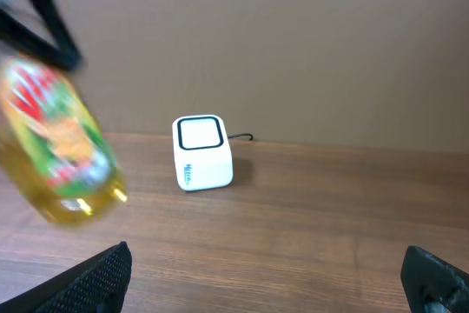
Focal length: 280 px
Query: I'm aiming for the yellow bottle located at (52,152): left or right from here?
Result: Left
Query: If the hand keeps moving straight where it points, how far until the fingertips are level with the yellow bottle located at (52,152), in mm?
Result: 92 mm
